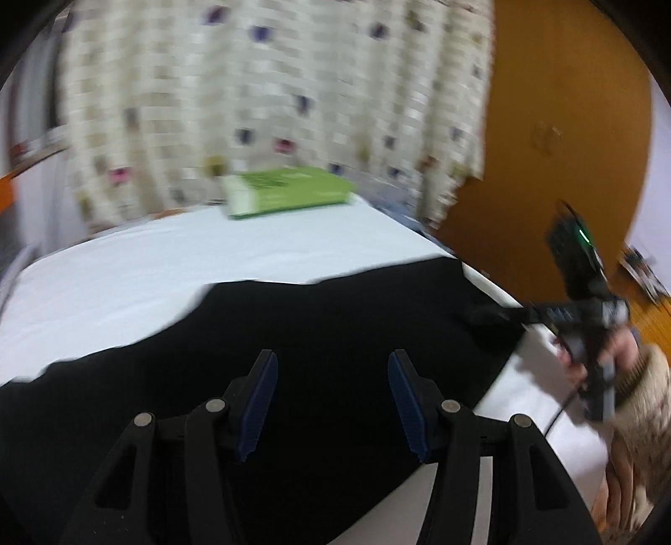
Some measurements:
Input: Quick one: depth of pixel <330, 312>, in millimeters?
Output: 248 mm
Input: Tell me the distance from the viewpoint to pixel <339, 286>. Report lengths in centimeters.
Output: 28.1 cm
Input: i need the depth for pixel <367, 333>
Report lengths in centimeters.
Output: 23.4 cm
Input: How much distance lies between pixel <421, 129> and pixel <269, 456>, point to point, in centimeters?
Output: 92.5 cm
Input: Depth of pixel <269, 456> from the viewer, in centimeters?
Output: 13.6 cm
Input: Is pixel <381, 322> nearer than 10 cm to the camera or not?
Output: nope
